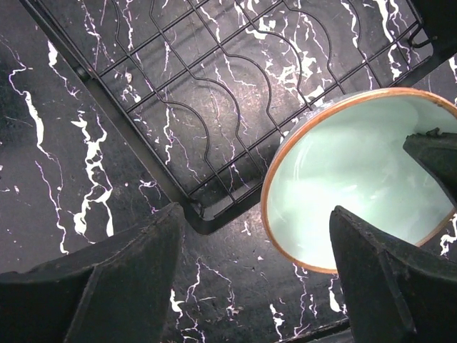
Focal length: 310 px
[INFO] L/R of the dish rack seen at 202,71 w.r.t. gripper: left
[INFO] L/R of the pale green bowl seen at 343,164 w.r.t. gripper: right
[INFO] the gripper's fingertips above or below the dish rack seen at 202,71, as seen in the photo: below
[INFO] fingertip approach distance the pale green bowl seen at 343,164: 5.7cm
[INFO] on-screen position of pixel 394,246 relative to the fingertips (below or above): below
